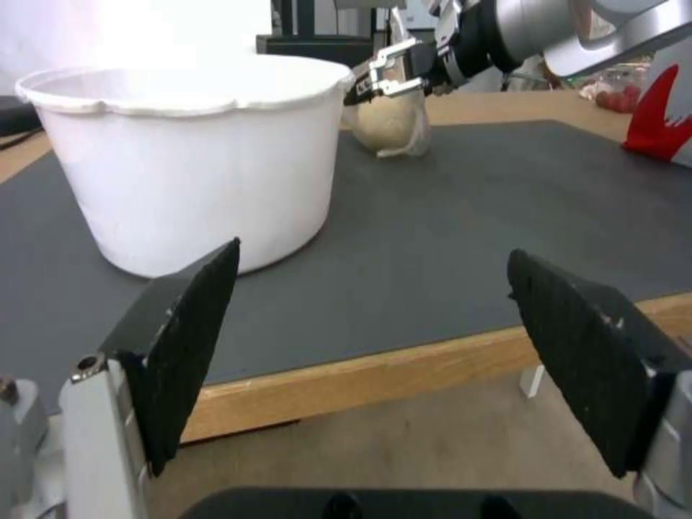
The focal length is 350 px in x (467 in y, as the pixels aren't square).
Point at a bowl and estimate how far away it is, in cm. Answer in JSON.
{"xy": [187, 158], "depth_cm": 20.6}
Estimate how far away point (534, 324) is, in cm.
11.4
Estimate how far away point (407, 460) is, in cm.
113.7
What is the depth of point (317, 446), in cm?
117.0
